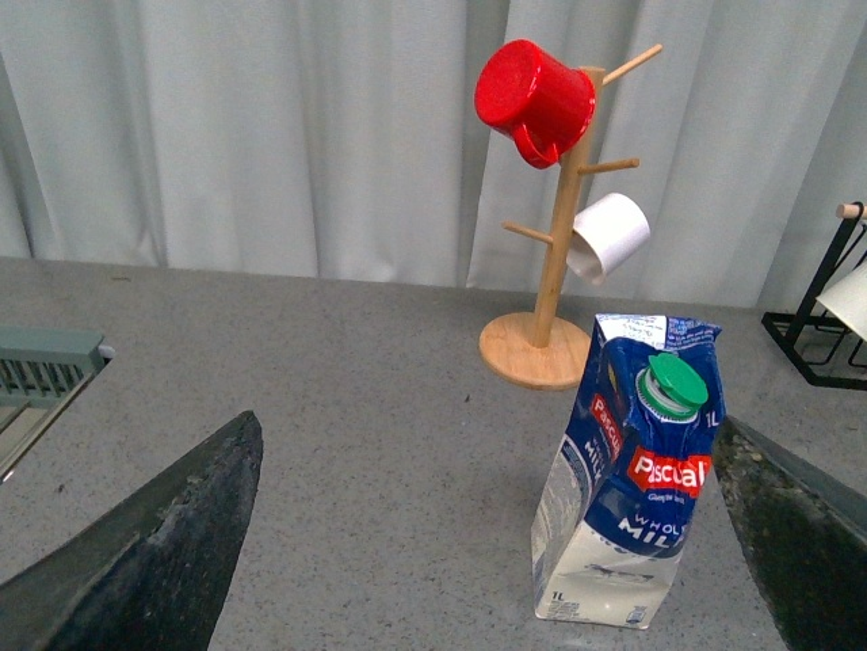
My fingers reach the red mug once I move 6 centimeters to the right, 2 centimeters up and 35 centimeters forward.
